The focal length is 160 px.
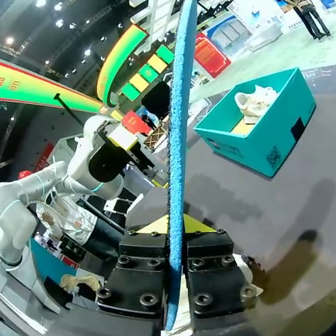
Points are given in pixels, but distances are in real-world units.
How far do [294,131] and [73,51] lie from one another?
7.431 m

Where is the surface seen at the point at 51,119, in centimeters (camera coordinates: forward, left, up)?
(581.8, 530.8, 205.8)

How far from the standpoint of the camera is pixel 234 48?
17.891 feet

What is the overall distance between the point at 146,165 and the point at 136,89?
7.588 metres

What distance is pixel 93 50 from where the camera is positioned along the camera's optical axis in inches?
205.47

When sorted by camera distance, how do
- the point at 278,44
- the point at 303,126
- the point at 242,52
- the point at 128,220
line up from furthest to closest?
the point at 242,52 → the point at 278,44 → the point at 128,220 → the point at 303,126

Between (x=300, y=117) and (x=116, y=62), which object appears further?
(x=116, y=62)

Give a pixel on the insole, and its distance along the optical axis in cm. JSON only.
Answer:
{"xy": [177, 133], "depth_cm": 7.0}

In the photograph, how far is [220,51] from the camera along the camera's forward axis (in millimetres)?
5729

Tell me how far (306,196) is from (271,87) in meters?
0.405

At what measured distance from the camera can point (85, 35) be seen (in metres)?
4.222

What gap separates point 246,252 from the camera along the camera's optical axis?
27.2cm

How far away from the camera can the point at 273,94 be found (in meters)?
0.391

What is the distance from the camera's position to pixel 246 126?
594 mm

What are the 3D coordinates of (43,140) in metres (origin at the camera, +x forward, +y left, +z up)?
(5.696, 5.607, 1.097)

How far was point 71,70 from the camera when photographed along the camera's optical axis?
5275 millimetres

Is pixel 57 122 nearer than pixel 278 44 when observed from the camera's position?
No

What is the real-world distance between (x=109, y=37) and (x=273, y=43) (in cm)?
664.7
